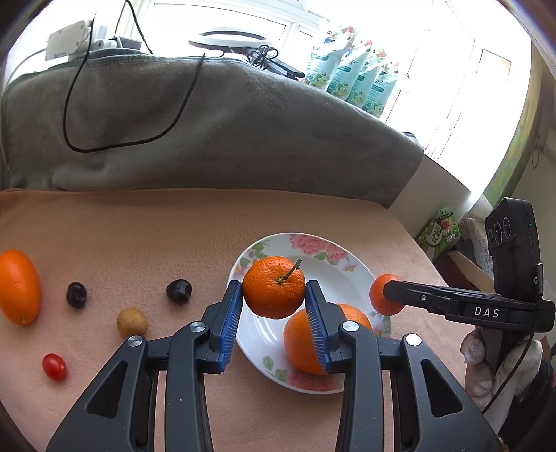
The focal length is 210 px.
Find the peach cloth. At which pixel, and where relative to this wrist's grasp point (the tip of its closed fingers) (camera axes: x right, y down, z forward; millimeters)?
(139, 226), offset (-161, -40, 90)

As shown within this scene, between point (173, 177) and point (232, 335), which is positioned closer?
point (232, 335)

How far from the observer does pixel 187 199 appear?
27.1 centimetres

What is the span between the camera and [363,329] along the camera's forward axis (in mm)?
74

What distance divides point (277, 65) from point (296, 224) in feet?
0.870

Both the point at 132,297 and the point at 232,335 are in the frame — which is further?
the point at 132,297

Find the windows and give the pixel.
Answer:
(452, 70)

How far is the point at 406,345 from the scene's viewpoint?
0.198ft

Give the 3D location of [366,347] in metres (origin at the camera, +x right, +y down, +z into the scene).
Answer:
(0.033, 0.041, 0.062)

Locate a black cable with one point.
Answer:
(157, 137)

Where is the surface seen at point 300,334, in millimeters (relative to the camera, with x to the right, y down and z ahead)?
(19, 74, 141)

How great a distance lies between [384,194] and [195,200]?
41.4cm

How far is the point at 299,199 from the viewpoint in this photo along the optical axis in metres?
0.359

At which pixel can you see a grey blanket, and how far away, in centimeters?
[209,132], 22.5 centimeters

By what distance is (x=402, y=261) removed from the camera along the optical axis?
0.341 m

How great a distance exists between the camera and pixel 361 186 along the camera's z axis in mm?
412

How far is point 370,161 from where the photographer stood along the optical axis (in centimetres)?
36.4

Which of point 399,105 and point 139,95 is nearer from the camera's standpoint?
point 139,95

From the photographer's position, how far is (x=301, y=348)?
0.137 m

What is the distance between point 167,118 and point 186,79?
0.051 meters

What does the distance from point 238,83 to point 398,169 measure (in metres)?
0.375
